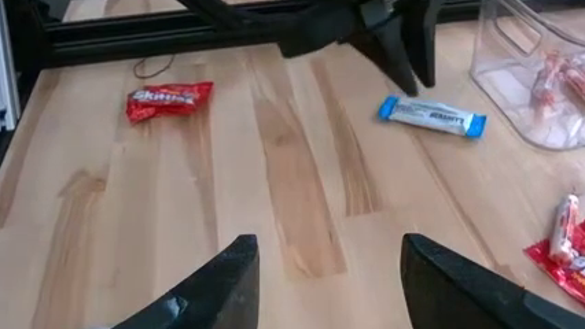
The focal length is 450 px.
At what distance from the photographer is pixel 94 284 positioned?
305 mm

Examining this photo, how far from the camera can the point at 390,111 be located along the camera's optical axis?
0.425 meters

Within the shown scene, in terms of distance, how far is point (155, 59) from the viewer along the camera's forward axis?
52.1 centimetres

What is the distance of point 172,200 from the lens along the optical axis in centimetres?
35.9

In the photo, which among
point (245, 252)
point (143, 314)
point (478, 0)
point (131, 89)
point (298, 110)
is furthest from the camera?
point (478, 0)

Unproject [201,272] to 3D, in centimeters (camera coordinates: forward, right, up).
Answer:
(8.3, -1.7, -2.0)

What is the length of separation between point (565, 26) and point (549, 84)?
6.09 inches

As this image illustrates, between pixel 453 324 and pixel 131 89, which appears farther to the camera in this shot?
pixel 131 89

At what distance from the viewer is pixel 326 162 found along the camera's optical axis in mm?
387

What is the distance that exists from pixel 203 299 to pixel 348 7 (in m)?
0.288

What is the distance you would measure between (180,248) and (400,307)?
0.522ft

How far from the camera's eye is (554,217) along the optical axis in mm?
334

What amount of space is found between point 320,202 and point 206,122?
149 mm

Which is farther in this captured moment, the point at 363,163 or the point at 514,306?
the point at 363,163

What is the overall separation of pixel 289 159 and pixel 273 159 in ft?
0.043

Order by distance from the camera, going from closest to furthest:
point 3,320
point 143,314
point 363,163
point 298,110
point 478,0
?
point 143,314 → point 3,320 → point 363,163 → point 298,110 → point 478,0

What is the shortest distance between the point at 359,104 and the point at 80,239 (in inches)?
10.86

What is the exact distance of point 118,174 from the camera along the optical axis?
1.258ft

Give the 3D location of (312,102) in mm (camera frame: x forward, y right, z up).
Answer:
(450, 20, 62)

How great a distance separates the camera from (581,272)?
29.1cm

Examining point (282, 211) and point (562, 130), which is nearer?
point (282, 211)

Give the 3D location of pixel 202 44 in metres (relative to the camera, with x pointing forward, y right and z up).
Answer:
(0.530, -0.105, 0.140)

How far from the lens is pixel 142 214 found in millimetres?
350
